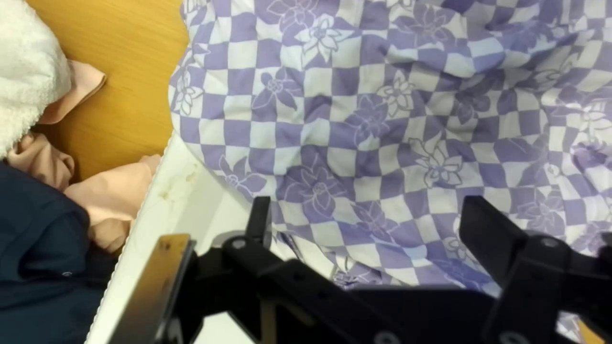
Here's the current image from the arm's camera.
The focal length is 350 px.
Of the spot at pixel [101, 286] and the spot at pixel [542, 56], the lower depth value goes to the spot at pixel [542, 56].
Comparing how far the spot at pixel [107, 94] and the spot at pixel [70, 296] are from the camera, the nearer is the spot at pixel [70, 296].
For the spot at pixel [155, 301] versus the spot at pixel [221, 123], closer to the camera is the spot at pixel [155, 301].
